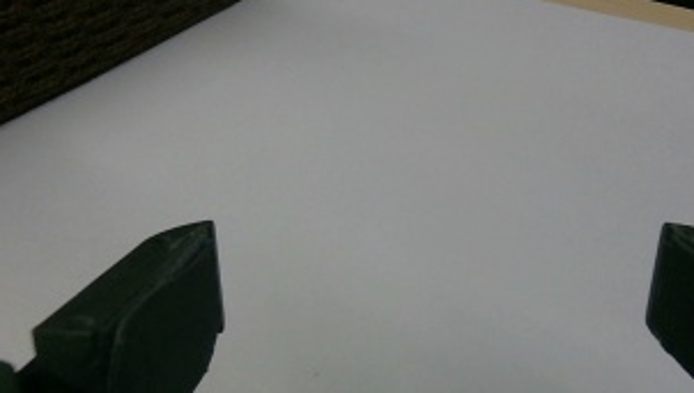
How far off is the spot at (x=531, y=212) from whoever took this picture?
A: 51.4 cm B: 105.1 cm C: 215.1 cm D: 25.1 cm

D

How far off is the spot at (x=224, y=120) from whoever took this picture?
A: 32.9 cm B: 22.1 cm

A

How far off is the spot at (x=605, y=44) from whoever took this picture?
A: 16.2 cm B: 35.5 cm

B

